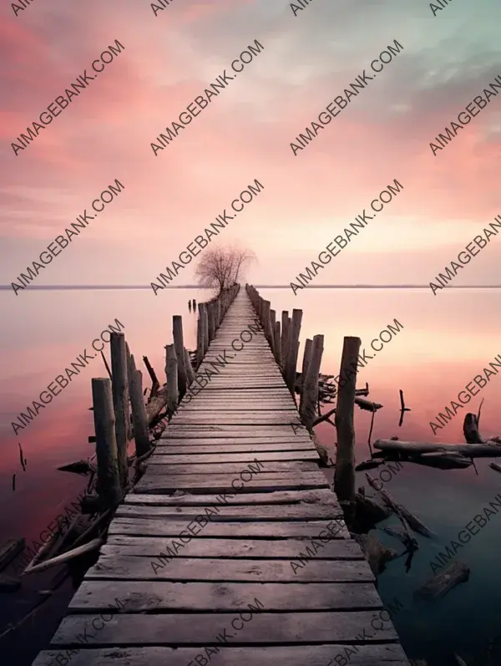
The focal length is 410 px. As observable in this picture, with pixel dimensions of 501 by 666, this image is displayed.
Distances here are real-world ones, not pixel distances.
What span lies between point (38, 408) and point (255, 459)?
440 inches

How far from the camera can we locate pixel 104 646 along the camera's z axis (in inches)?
94.7

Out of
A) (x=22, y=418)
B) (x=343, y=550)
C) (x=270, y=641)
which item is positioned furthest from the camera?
(x=22, y=418)

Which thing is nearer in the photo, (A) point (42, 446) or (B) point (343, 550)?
(B) point (343, 550)

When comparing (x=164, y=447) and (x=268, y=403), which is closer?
(x=164, y=447)

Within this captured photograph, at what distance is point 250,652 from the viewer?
238cm

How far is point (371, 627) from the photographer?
2.54m

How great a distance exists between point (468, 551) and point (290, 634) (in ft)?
15.1

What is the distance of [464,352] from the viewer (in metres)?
25.8

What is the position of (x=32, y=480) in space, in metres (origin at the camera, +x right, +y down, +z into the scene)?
(-4.32, 2.92, 8.16)

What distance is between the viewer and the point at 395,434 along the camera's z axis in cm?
1088

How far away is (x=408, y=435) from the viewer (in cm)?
1082

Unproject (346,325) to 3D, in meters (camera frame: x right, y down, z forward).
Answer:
(9.40, -0.74, 40.59)

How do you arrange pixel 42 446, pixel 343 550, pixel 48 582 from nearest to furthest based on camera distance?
pixel 343 550 < pixel 48 582 < pixel 42 446

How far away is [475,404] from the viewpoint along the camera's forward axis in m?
13.6

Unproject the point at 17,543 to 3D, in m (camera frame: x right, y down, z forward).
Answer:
(-3.04, 2.74, 5.38)

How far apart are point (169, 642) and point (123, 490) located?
3300 millimetres

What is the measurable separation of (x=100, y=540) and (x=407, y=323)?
43154 mm

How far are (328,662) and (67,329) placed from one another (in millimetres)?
38836

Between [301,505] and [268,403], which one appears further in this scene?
[268,403]

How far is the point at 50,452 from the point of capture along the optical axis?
967 centimetres

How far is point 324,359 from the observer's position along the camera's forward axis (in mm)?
22469

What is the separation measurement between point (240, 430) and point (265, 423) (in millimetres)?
479
